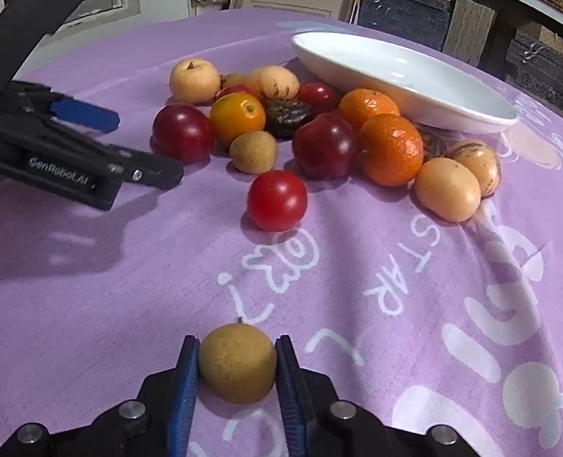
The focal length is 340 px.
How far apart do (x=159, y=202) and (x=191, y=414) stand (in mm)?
128

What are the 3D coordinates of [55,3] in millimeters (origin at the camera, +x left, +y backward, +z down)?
(90, -96, -102)

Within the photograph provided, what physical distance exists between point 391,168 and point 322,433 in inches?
6.42

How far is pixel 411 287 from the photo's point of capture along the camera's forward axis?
16.0 centimetres

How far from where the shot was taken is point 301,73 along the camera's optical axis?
1.175 ft

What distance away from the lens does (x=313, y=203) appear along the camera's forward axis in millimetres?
197

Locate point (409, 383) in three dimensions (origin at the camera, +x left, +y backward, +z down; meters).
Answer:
(-0.055, -0.123, 0.062)

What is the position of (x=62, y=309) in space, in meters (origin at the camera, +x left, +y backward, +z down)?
(0.101, -0.130, 0.036)

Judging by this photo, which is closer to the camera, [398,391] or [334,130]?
[398,391]

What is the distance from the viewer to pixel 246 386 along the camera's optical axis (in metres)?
0.10

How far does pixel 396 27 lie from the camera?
48.48 inches

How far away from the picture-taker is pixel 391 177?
20.0 centimetres

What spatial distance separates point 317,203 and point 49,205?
168mm

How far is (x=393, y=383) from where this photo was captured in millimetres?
123

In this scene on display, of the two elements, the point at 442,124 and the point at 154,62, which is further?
the point at 154,62

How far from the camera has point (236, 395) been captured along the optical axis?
10.1 centimetres

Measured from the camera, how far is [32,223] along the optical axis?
0.546 ft

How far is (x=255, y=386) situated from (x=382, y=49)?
46.1cm

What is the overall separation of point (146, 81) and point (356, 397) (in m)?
0.35

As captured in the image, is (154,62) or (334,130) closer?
(334,130)

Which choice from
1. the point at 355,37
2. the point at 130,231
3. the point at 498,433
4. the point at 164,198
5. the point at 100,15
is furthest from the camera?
the point at 100,15

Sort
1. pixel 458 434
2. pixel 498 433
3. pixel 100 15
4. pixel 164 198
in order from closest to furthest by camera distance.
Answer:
pixel 458 434
pixel 498 433
pixel 164 198
pixel 100 15

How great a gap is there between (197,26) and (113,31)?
938mm
